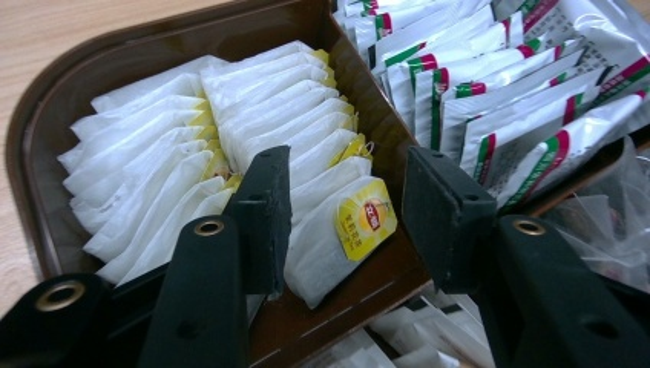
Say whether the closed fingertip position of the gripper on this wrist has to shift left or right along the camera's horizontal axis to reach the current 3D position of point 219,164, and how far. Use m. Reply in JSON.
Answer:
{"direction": "left", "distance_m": 0.054}

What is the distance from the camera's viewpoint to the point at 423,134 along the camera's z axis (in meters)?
0.146

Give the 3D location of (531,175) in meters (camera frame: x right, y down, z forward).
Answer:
(0.080, -0.003, 0.128)

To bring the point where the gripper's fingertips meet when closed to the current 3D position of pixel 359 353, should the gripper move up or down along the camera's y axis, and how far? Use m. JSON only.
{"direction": "down", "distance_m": 0.059}

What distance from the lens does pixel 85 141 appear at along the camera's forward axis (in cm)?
12.1

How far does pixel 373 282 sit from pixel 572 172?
99mm

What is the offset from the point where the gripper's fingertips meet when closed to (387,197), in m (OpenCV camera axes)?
(0.018, 0.004, 0.039)

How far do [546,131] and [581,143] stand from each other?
0.020 metres

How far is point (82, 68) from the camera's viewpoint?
0.117m

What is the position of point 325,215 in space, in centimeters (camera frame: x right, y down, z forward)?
(0.0, 1.3, 13.6)

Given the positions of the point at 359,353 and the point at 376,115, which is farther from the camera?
the point at 376,115

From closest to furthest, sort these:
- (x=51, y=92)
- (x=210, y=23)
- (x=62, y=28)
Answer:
(x=51, y=92) → (x=210, y=23) → (x=62, y=28)

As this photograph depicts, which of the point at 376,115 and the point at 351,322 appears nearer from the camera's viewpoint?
the point at 351,322

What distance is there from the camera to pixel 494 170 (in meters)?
0.147

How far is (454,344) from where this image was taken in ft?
0.363

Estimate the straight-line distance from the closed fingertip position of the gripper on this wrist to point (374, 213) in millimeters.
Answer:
38

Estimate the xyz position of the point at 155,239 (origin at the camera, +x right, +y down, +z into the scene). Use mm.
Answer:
(-60, 20, 117)

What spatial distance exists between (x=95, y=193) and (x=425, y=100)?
13.3cm

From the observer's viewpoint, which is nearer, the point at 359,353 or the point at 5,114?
the point at 359,353

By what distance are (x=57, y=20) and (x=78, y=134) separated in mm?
118

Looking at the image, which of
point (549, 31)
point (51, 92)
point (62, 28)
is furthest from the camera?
point (62, 28)

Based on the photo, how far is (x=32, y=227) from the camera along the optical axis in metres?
0.093

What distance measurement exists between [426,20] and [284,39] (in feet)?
0.218

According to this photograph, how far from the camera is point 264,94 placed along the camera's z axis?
0.142m

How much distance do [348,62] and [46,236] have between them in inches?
5.05

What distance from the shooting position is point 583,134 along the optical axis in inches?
5.04

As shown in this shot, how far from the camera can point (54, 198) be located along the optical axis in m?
0.105
